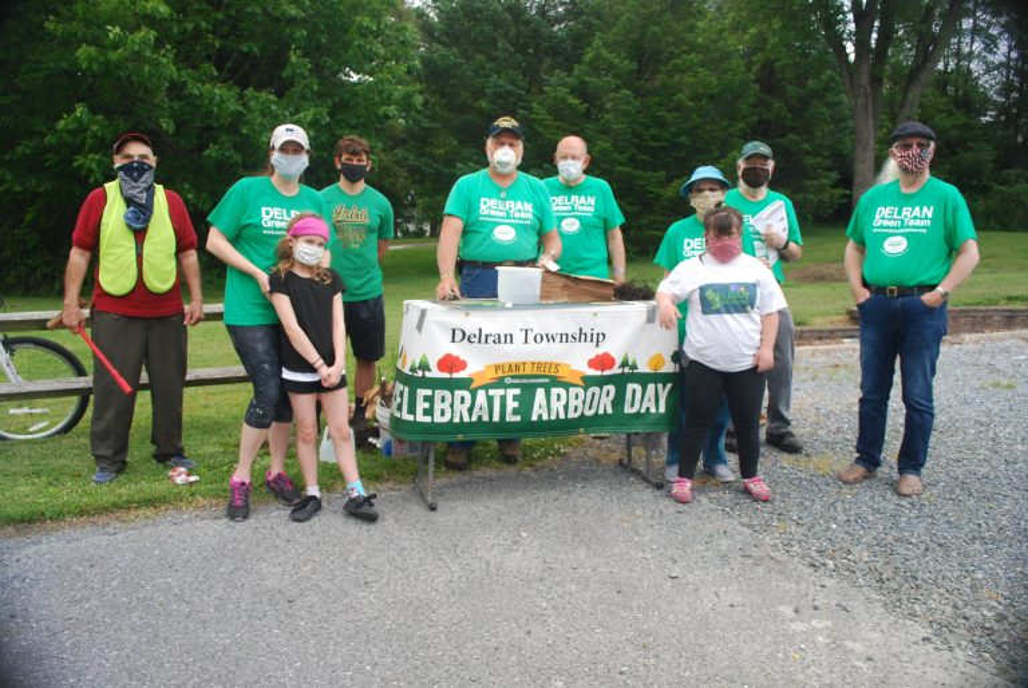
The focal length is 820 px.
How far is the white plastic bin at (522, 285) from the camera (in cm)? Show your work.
Opposite edges: (497, 285), (541, 285)
Actual size ≈ 27.5 cm
Size in the image = 541 - 497 = 44 px
Depth = focal length * actual size / size in the image = 820 * 27.5 / 44 = 512.5 cm
